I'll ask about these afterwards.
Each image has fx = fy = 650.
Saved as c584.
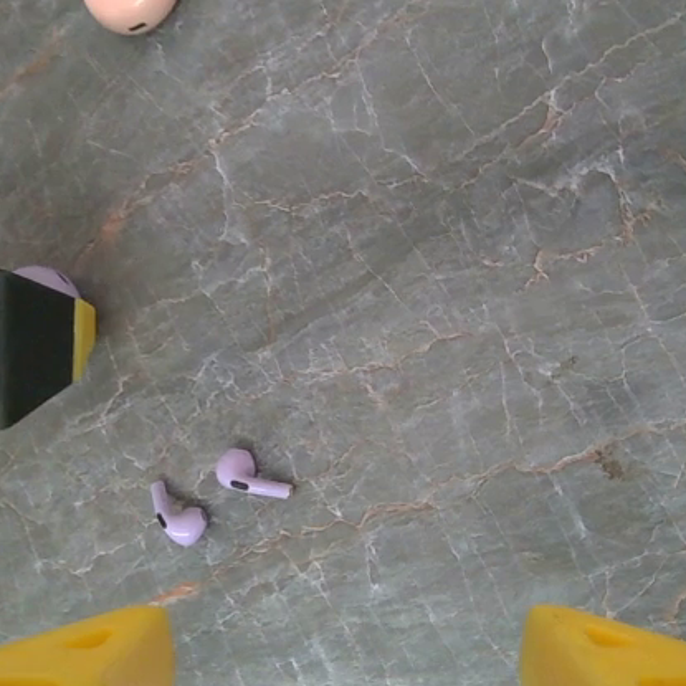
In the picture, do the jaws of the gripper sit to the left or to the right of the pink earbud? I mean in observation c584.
Right
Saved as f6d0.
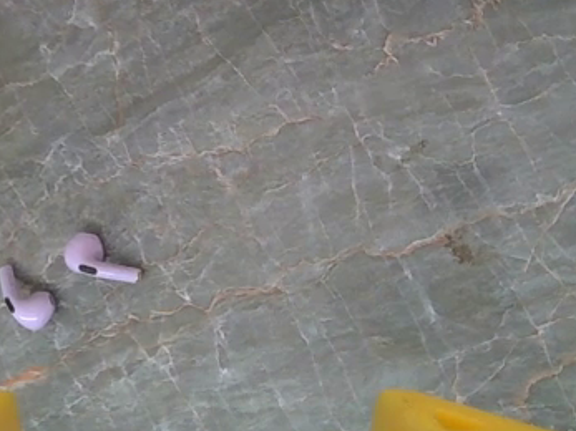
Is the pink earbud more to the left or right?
Left
